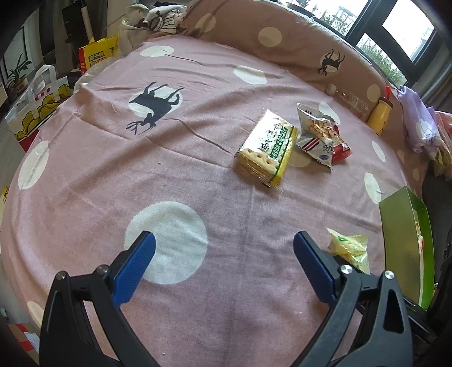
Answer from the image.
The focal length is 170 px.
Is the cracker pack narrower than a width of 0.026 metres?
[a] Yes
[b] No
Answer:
[b] No
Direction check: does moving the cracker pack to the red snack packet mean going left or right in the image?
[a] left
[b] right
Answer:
[b] right
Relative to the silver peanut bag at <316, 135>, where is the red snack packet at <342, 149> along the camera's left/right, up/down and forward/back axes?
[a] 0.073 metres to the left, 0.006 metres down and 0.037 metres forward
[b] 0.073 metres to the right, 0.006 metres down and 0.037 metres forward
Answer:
[b] 0.073 metres to the right, 0.006 metres down and 0.037 metres forward
